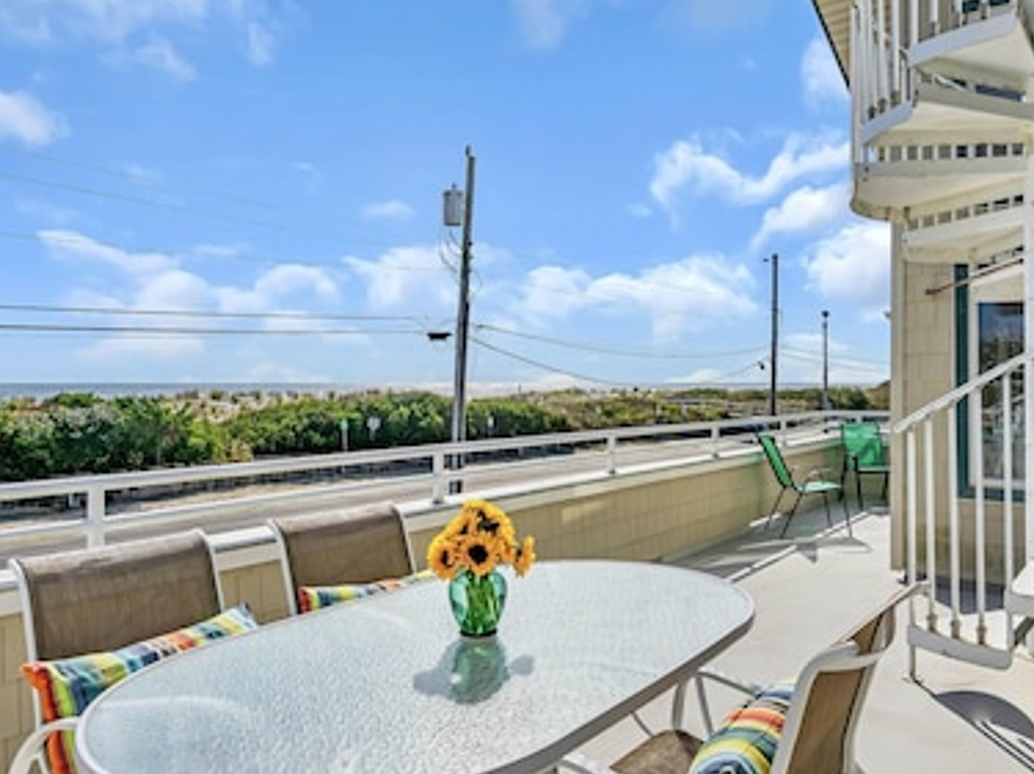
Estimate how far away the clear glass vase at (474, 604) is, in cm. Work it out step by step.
Opposite edges: (471, 572), (471, 638)
Physical size ≈ 17.3 cm
Apparent size = 638 - 572 = 66 px
Focal length ≈ 830 px
Depth = focal length · physical size / apparent size = 830 · 17.3 / 66 = 217.6 cm
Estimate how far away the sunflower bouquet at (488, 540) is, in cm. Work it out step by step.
Opposite edges: (427, 550), (536, 549)
Physical size ≈ 27.7 cm
Apparent size = √((536 - 427)² + (550 - 549)²) = 109 px
Depth = focal length · physical size / apparent size = 830 · 27.7 / 109 = 210.9 cm
